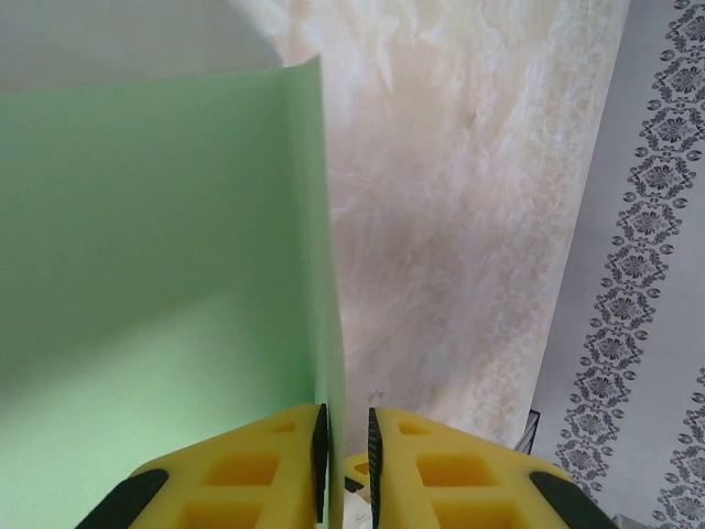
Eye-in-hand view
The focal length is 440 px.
**The surface at (675, 407) or the surface at (170, 429): which one is nearer the camera? Reply in plain English.**
It's the surface at (170, 429).

**What's the depth of the surface at (232, 401) in this frame? Answer in cm. Reply in plain English.**
I'd estimate 13.4 centimeters.

**For the surface at (654, 233) and the surface at (220, 114), whose distance to the camera is larger? Reply in plain English.**
The surface at (654, 233) is the farther one.

**Find the distance between the surface at (529, 357) and the camera. Answer in cm. Reply in plain English.**
Somewhere near 50.8 centimeters.

**What depth does the camera see the surface at (74, 86) at? Answer in cm. Reply in plain English.**
The surface at (74, 86) sits about 8.5 centimeters away.

**In three-dimensional space, how far apart are the surface at (675, 407) and the surface at (529, 357)? Answer in cm. Reply in plain English.**
I'd say 24.0 centimeters.

